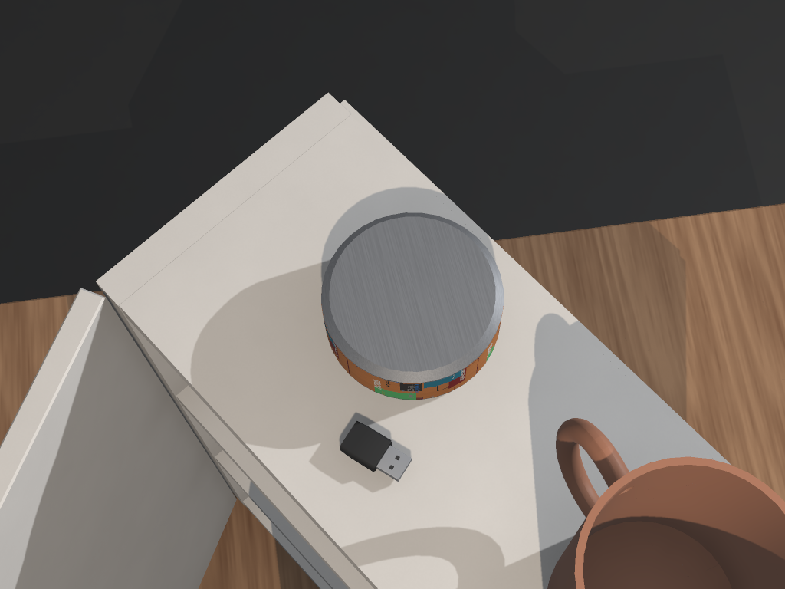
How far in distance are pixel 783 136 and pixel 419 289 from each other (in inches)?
63.38

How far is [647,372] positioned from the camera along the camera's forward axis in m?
1.101

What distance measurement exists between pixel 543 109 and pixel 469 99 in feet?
0.408

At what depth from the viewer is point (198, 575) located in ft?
3.346

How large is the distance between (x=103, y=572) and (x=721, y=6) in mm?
1686

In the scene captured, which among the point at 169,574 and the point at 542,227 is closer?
the point at 169,574

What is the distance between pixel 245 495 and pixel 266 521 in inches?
1.08

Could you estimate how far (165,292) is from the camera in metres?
0.615

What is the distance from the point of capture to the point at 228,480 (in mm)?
972

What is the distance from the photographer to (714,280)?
1132 millimetres

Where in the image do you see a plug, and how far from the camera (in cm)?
(374,451), 57.5 cm

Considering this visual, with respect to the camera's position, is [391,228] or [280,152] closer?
[391,228]

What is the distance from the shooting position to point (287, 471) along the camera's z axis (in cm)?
58.1

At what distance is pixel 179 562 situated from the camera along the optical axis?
0.945 meters

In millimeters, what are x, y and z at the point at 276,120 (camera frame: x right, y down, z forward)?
(-192, -288, 2065)

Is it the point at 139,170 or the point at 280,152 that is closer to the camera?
the point at 280,152

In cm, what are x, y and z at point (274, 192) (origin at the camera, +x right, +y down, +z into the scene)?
(-6.0, -5.2, 63.4)

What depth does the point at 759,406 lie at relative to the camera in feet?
3.571
